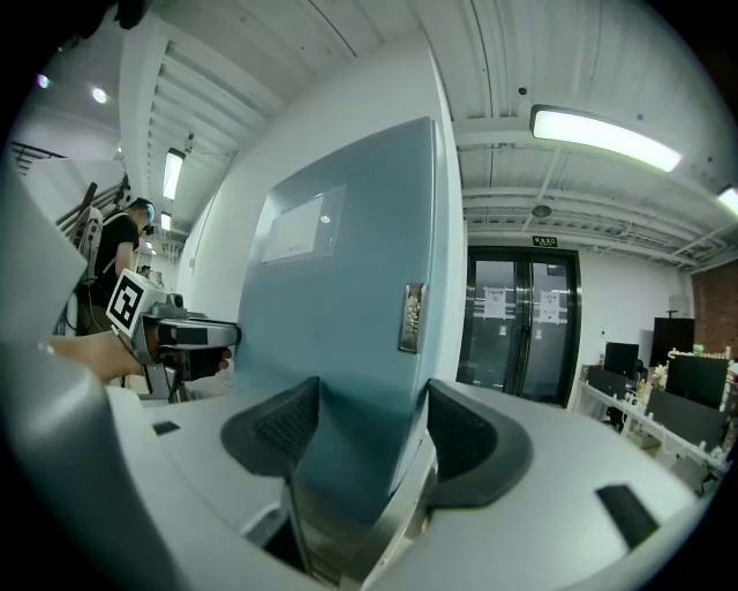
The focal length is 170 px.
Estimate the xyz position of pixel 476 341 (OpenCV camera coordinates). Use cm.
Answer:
(163.6, 70.8, 241.0)

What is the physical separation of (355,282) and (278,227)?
112mm

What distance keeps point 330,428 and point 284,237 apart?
165 millimetres

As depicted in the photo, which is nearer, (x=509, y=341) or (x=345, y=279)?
(x=345, y=279)

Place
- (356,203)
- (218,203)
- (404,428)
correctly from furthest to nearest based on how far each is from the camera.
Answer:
1. (218,203)
2. (356,203)
3. (404,428)

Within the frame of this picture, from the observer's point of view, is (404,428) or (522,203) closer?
(404,428)

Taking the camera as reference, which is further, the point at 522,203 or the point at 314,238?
the point at 522,203

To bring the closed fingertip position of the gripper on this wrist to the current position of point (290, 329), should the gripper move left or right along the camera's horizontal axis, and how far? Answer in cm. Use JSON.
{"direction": "left", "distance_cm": 5.7}

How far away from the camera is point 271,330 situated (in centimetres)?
14.0

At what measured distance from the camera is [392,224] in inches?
4.23

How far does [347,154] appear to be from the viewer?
0.440 feet

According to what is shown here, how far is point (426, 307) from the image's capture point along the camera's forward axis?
0.097 meters

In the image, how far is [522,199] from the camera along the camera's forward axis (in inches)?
52.75

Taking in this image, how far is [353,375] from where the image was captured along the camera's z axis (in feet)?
0.339

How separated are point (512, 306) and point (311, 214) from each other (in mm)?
3038

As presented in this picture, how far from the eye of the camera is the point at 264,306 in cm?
14.8

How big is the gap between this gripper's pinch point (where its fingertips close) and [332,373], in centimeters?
1.9

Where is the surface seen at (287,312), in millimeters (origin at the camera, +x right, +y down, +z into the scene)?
(-67, 14, 133)

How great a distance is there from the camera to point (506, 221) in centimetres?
199.2

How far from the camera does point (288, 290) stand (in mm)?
135

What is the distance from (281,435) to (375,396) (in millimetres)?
56

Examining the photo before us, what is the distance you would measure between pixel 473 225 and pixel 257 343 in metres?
2.867

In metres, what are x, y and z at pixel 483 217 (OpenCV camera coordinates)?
(1.583, -1.093, 2.080)

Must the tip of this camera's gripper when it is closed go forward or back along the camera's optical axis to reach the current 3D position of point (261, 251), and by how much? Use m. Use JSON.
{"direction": "forward", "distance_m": 0.062}

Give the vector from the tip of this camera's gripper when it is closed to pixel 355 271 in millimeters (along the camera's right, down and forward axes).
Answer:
(-3, -68, 6)

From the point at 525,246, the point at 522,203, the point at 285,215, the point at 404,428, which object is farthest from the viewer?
the point at 525,246

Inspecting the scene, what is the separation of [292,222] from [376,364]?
0.142 metres
